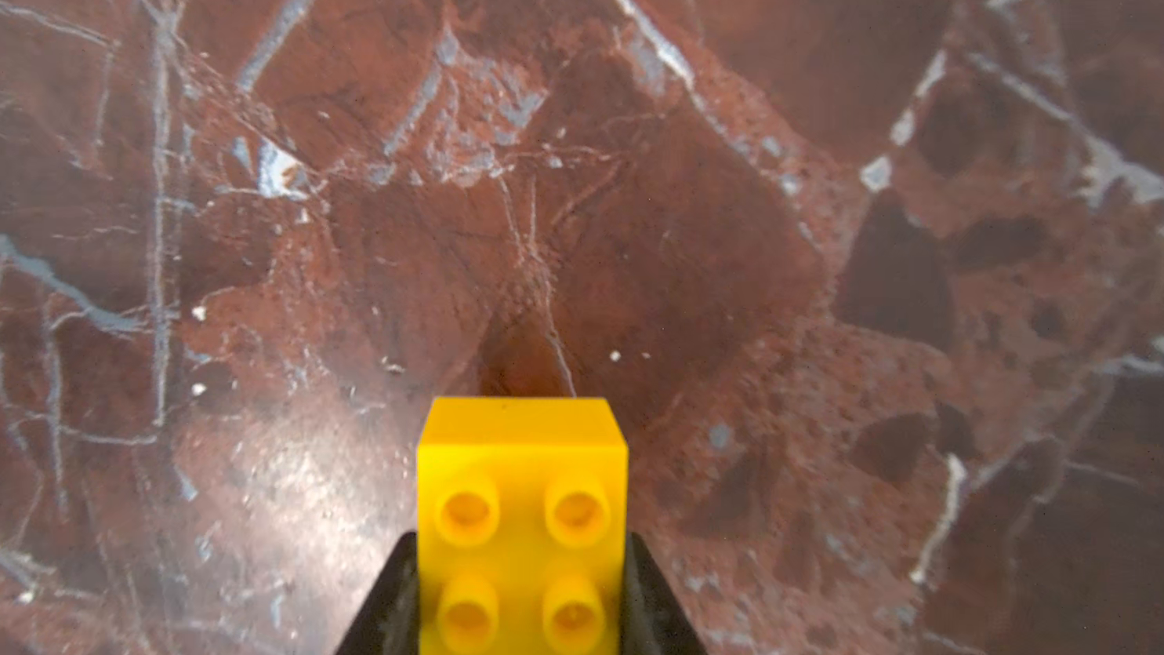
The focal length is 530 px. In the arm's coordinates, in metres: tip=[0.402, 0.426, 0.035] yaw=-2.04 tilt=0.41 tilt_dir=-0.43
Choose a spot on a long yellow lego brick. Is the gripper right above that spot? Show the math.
Long yellow lego brick: pixel (522, 511)
Where the gripper would land: (518, 555)
Error right in the image: about 0.001 m
Error up in the image: about 0.015 m
Image right, in the arm's axes = (cos(yaw), sin(yaw)) = (cos(-2.04), sin(-2.04)) = (-0.452, -0.892)
Image up, in the arm's axes = (-sin(yaw), cos(yaw)) = (0.892, -0.452)
Move = error right * image right + error up * image up = 0.001 * (-0.452, -0.892) + 0.015 * (0.892, -0.452) = (0.013, -0.008) m
Goal = tip + move = (0.402, 0.426) + (0.013, -0.008) = (0.415, 0.418) m
Distance to move = sqrt(0.013^2 + (-0.008)^2) = 0.015 m
Lined up (within 0.02 m)? 0.015 < 0.02, so yes
